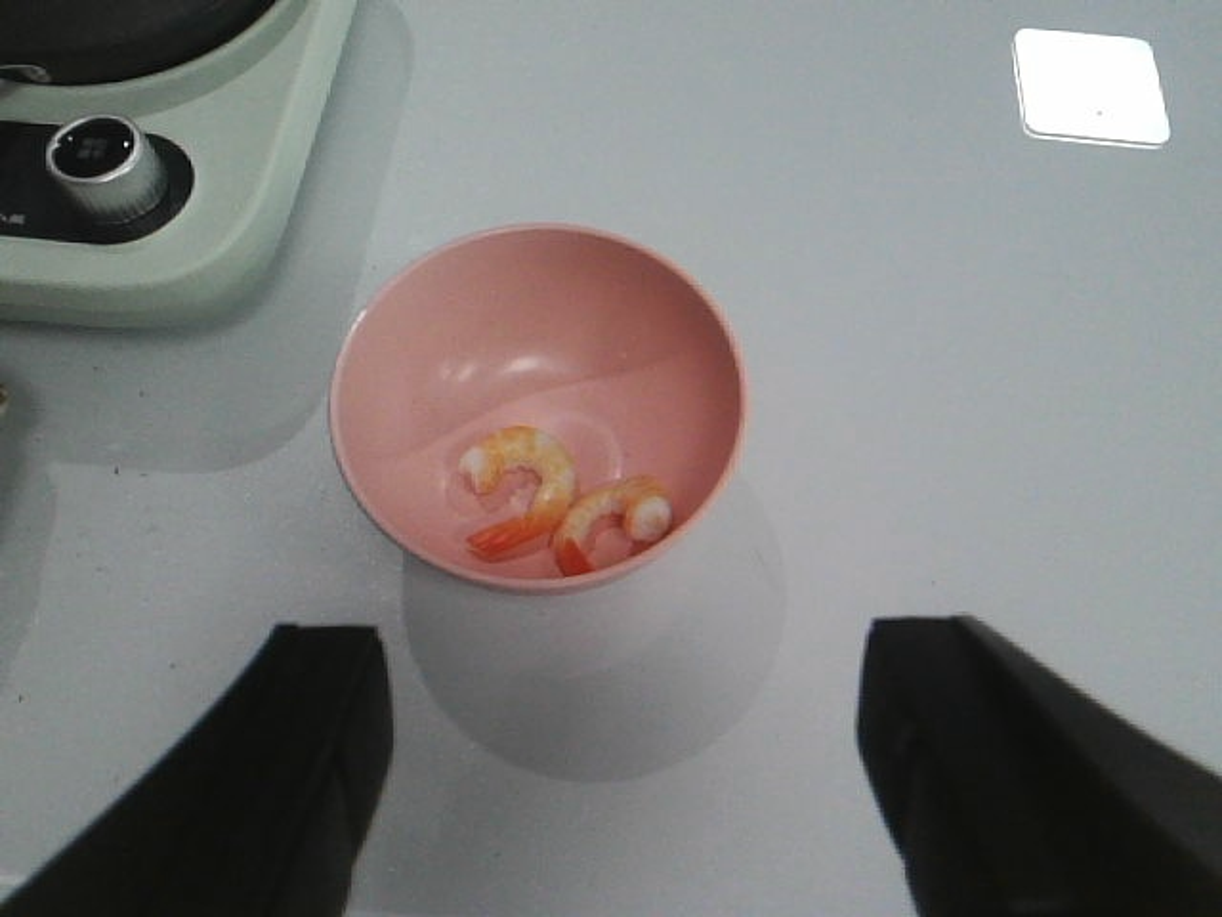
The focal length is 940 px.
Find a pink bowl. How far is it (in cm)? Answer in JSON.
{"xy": [558, 329], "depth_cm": 35.5}
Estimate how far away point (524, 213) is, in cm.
41.0
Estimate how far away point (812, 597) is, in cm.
33.8
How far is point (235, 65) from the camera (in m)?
0.362
